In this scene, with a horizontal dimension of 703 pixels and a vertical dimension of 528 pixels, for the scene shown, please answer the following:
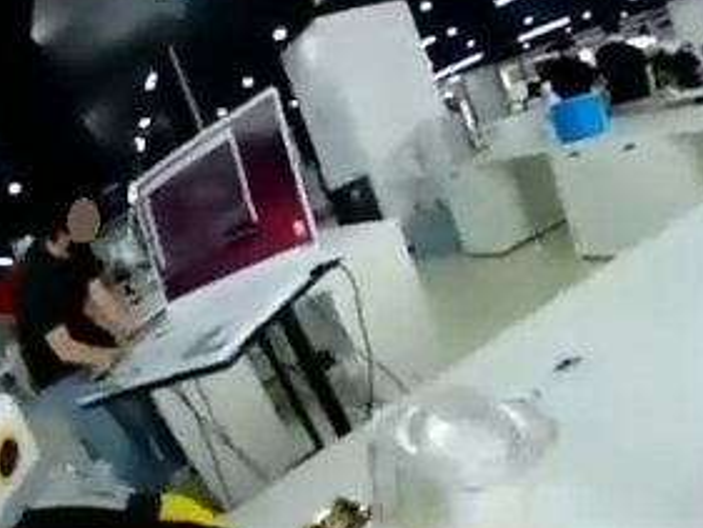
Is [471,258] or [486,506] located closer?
[486,506]

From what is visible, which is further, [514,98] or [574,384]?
[514,98]

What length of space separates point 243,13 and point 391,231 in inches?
126.71

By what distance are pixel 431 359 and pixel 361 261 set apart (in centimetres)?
56.6

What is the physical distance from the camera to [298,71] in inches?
202.23

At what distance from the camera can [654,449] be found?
1.167ft

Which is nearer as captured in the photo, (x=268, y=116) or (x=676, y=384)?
(x=676, y=384)

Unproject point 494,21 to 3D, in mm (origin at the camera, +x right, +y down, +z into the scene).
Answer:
(1477, -2821, 5381)

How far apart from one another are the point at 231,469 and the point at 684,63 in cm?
537.8

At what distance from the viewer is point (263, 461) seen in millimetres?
1938

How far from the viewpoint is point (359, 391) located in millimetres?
2241

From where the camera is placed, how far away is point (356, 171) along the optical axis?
5.01 m

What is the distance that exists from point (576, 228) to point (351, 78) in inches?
103.00

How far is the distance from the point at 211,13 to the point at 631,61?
12.773ft

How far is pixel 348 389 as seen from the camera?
224.3 centimetres

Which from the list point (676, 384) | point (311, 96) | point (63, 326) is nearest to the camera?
point (676, 384)

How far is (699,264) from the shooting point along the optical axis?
0.66m

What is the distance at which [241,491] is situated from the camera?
1.93 meters

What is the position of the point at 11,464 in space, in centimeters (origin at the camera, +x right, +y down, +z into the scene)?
(-18.3, 9.1, 21.6)

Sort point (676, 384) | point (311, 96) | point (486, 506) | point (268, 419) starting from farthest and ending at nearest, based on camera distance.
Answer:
point (311, 96) > point (268, 419) > point (676, 384) > point (486, 506)

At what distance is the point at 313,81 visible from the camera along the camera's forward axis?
497.1 cm

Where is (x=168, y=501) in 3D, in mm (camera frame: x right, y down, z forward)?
(-113, 132, 272)

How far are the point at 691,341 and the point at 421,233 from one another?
4.30 meters
